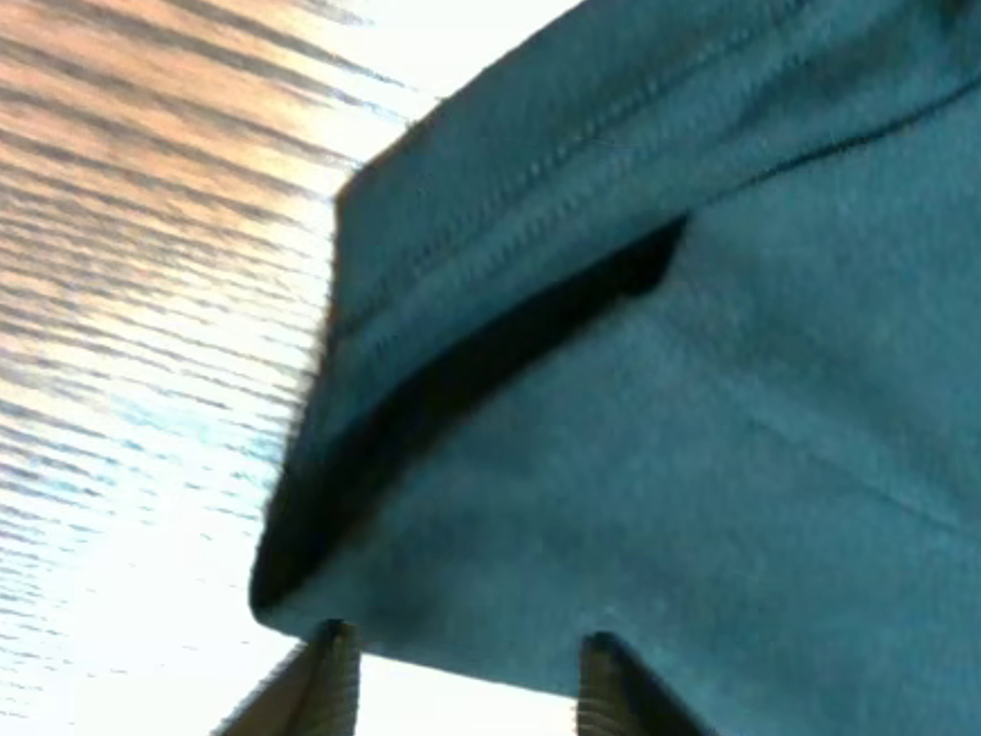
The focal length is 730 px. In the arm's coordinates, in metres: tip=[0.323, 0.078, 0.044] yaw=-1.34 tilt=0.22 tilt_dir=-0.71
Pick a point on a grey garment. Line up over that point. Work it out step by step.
Grey garment: at (826, 478)
Going straight down, the gripper lands at: (424, 501)
Gap right in the picture ~ 0.083 m
Gap up in the picture ~ 0.000 m
Picture right, in the arm's axes = (cos(yaw), sin(yaw)) = (cos(-1.34), sin(-1.34)) = (0.229, -0.973)
Picture up, in the arm's axes = (-sin(yaw), cos(yaw)) = (0.973, 0.229)
Move = gap right * picture right + gap up * picture up = 0.083 * (0.229, -0.973) + 0.000 * (0.973, 0.229) = (0.019, -0.081) m
New position = tip + move = (0.323, 0.078) + (0.019, -0.081) = (0.342, -0.003) m
Length of the move = sqrt(0.019**2 + (-0.081)**2) = 0.083 m
Lined up already (within 0.02 m)? 0.083 >= 0.02, so no
